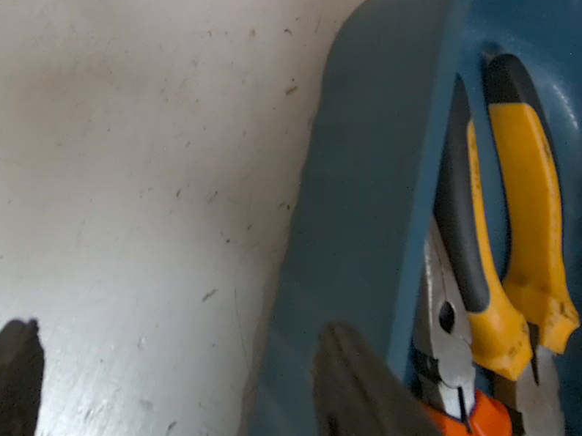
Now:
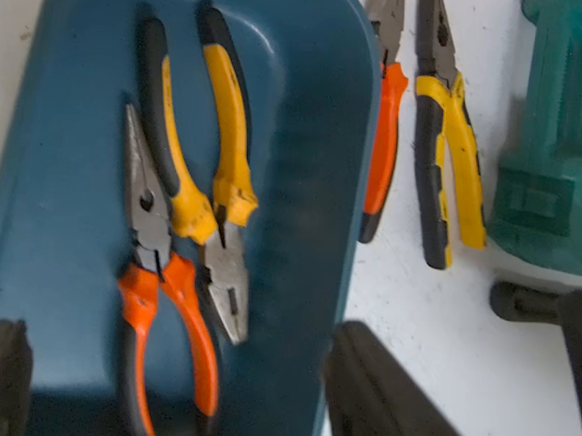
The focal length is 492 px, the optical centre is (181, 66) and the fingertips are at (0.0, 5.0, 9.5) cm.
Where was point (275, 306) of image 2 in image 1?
out of view
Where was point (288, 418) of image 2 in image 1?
out of view
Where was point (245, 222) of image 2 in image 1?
[563, 347]
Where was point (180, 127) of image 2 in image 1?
[486, 216]
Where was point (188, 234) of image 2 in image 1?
[500, 367]
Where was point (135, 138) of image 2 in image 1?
[430, 232]
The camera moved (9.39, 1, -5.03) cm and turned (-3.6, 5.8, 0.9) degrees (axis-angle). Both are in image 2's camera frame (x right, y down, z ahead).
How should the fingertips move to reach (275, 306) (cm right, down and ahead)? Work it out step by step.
In image 1: out of view, so can't triangulate
Estimated depth ≈ 25.2 cm
Right of the camera ≈ 4.8 cm
Down from the camera ≈ 11.5 cm
From the fingertips = (right, down, depth) - fingertips = (4.8, 11.5, 25.2) - (0.0, 5.0, 9.5) = (4.8, 6.5, 15.7) cm
Would closing now pinch that exact spot? no
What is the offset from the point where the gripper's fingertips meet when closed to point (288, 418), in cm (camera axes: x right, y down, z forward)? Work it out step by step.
In image 1: out of view, so can't triangulate
Estimated depth ≈ 23.1 cm
Right of the camera ≈ 5.0 cm
Down from the camera ≈ 15.5 cm
From the fingertips = (right, down, depth) - fingertips = (5.0, 15.5, 23.1) - (0.0, 5.0, 9.5) = (5.0, 10.5, 13.6) cm
Would closing now pinch that exact spot? no
